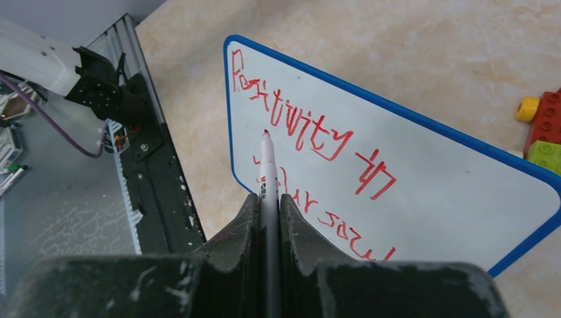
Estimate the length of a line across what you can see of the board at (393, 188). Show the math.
Real size ≈ 30.0 cm
Endpoints: (228, 116), (529, 248)
Size in pixels = sqrt((529 - 228)^2 + (248 - 116)^2) = 329 px
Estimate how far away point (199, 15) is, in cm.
59.6
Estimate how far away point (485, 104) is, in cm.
34.5
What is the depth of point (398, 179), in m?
0.224
